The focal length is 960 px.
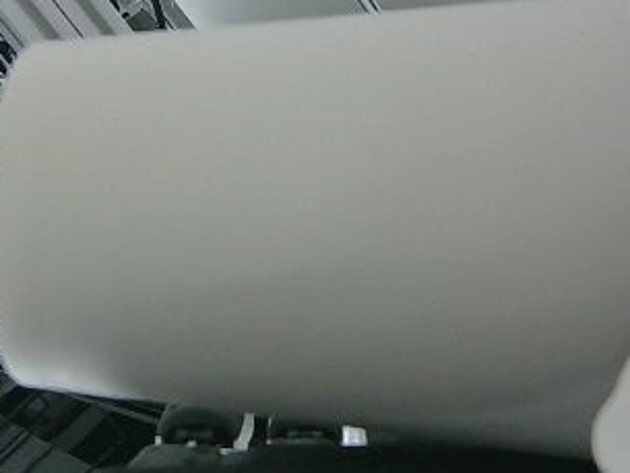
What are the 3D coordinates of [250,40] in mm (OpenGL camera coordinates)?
(-9, 27, -130)

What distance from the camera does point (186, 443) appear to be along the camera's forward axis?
0.467 feet

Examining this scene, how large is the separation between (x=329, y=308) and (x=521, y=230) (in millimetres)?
25

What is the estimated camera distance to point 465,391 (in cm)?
11.8

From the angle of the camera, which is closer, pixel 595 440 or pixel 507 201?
pixel 595 440

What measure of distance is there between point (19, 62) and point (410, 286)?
0.223 feet

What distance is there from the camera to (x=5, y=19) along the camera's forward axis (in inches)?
21.14

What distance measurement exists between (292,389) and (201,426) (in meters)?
0.022

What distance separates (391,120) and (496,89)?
0.52 inches

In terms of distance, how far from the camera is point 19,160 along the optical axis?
0.430 feet

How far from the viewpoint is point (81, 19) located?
552 millimetres

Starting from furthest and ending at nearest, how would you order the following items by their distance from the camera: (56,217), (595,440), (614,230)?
(56,217) → (614,230) → (595,440)

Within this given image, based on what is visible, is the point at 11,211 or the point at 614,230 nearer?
the point at 614,230

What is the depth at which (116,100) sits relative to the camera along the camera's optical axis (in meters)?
0.129

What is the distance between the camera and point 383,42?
123 mm

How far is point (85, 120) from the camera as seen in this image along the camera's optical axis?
13.0 centimetres

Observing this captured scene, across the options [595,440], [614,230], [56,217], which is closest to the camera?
[595,440]

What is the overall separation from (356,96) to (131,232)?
1.33 inches

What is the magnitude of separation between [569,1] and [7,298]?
0.085m

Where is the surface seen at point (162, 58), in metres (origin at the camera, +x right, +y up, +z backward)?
(-0.021, 0.025, -0.131)

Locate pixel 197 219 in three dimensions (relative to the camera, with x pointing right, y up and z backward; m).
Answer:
(-0.015, 0.002, -0.121)

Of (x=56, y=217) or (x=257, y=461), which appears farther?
(x=56, y=217)

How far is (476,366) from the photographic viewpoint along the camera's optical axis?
11.5 centimetres
